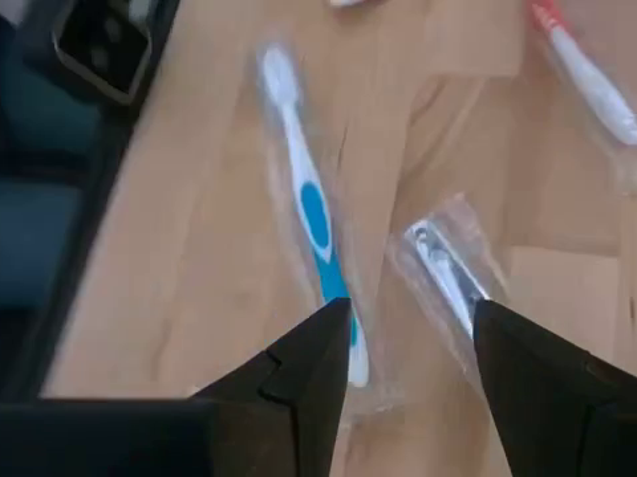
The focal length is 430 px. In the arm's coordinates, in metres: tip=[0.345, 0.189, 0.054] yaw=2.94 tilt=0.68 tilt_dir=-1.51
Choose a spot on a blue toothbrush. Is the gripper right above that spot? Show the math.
Blue toothbrush: pixel (282, 86)
Where the gripper would land: (441, 335)
Gap right in the picture: about -0.068 m
Gap up in the picture: about 0.111 m
Picture right, in the arm's axes = (cos(yaw), sin(yaw)) = (cos(2.94), sin(2.94)) = (-0.980, 0.200)
Picture up, in the arm's axes = (-sin(yaw), cos(yaw)) = (-0.200, -0.980)
Move = gap right * picture right + gap up * picture up = -0.068 * (-0.980, 0.200) + 0.111 * (-0.200, -0.980) = (0.044, -0.122) m
New position = tip + move = (0.345, 0.189) + (0.044, -0.122) = (0.389, 0.067) m
Length of the move = sqrt(0.044^2 + (-0.122)^2) = 0.130 m
Lined up (within 0.02 m)? 0.130 >= 0.02, so no
